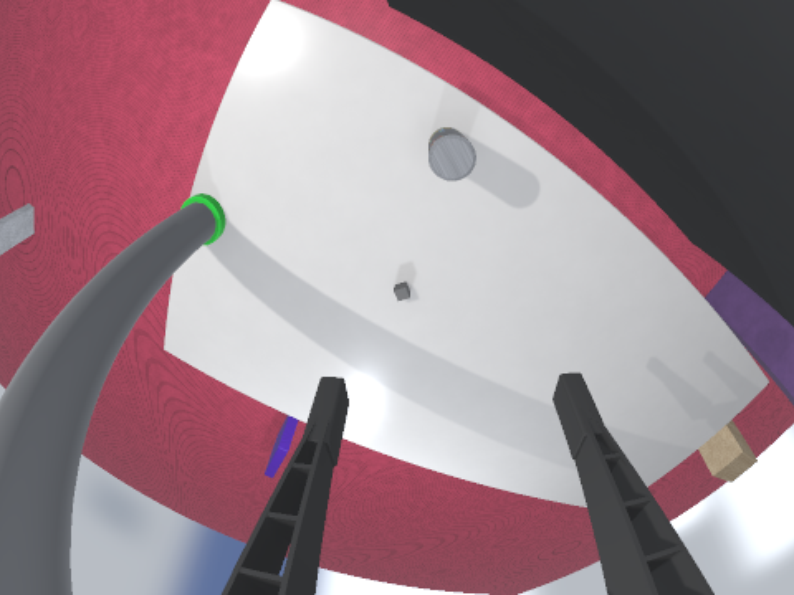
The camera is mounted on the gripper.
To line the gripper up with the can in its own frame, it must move 5.2 centimeters up.
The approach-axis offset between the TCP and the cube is 40.6 centimeters.
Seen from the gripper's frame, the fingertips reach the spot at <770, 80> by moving 30.5 centimeters to the right, 18.7 centimeters up and 15.1 centimeters forward.
